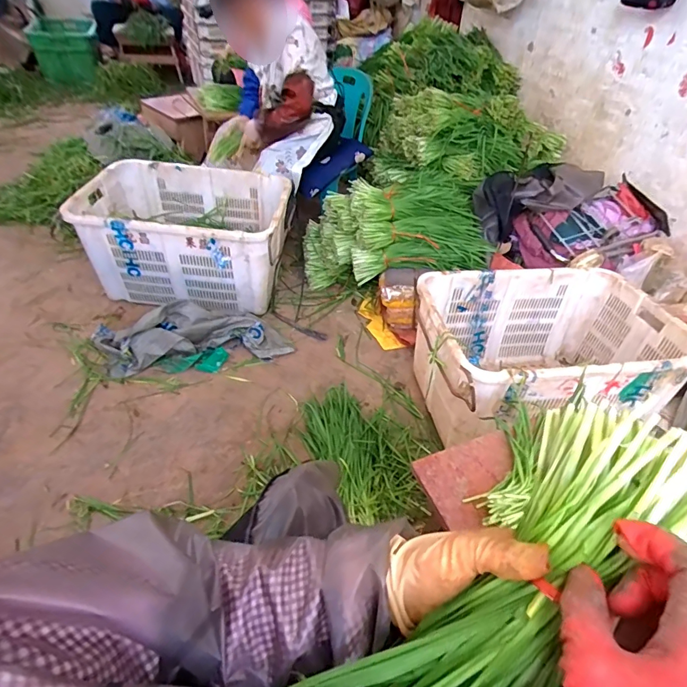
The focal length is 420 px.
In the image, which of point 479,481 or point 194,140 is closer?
point 479,481

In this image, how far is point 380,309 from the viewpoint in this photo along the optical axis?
5.457 ft

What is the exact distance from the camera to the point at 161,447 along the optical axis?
121.1cm

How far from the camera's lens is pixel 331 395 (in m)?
1.339

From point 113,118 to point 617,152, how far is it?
7.242 ft

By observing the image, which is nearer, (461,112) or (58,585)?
(58,585)

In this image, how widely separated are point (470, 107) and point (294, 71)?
77.0 centimetres

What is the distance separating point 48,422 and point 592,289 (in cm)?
173.3

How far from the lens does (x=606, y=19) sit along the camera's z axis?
182.8 cm

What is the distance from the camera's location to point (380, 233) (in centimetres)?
152.7

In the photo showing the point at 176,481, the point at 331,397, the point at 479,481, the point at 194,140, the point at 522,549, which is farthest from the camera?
the point at 194,140

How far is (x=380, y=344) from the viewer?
1.566 meters

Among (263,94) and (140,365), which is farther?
(263,94)

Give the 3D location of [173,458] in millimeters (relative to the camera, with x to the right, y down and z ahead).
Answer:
(-463, 315, 1157)

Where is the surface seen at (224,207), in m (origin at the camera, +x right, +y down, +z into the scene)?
(-0.465, -0.531, 1.651)

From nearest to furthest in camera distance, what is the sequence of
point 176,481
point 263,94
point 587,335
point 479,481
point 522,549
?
1. point 522,549
2. point 479,481
3. point 176,481
4. point 587,335
5. point 263,94

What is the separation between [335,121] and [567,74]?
1188mm

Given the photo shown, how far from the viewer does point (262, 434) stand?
4.072ft

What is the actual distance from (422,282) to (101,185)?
111.4 centimetres

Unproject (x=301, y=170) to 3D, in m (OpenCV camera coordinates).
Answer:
(-0.170, -0.697, 1.708)

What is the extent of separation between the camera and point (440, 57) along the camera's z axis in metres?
2.126

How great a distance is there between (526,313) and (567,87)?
1374mm

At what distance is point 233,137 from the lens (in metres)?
1.667
